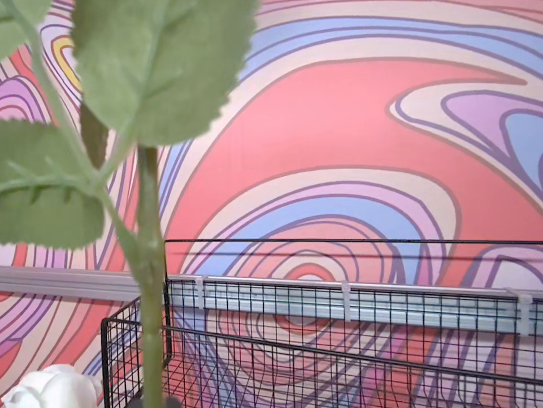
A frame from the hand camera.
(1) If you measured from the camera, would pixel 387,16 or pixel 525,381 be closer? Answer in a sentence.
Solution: Comparing pixel 387,16 with pixel 525,381, the nearer to the camera is pixel 525,381.
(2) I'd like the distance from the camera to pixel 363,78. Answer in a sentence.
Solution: The range from the camera to pixel 363,78 is 46.4 cm.
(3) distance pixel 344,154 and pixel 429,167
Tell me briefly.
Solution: Straight-line distance, pixel 344,154 to pixel 429,167: 7.8 cm.
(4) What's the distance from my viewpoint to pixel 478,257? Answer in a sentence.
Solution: From the viewpoint of this photo, pixel 478,257 is 45.2 cm away.
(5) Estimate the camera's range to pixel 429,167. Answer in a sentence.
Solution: As far as I can tell, pixel 429,167 is 45.7 cm from the camera.
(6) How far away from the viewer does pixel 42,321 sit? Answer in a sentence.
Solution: Pixel 42,321 is at a depth of 49.8 cm.
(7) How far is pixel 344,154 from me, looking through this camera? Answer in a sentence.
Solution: The picture puts pixel 344,154 at a depth of 46.5 cm.
